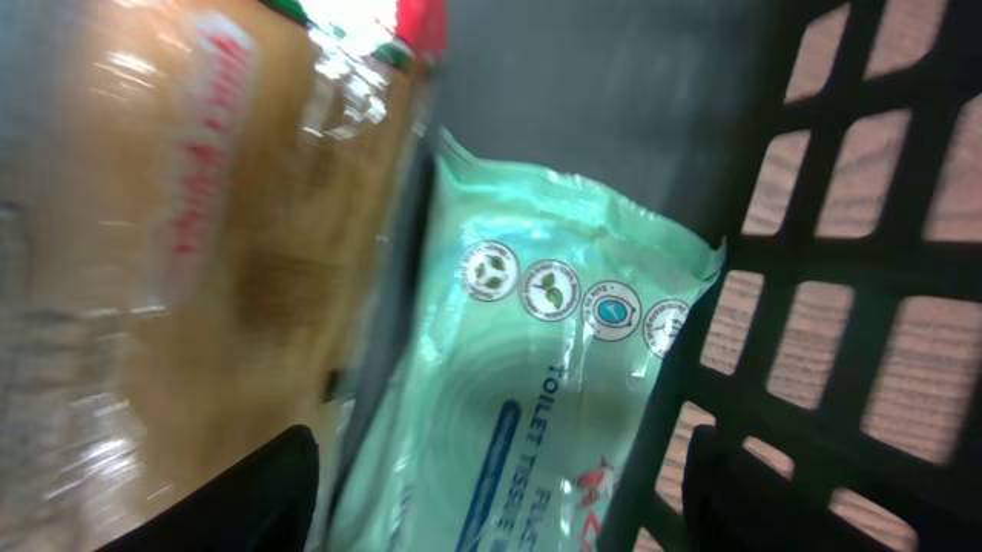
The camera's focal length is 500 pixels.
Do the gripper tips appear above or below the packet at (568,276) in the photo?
below

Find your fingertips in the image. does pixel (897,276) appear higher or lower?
higher

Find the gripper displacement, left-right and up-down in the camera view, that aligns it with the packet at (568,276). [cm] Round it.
right 2, then up 2

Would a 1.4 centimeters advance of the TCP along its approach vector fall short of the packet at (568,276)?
yep

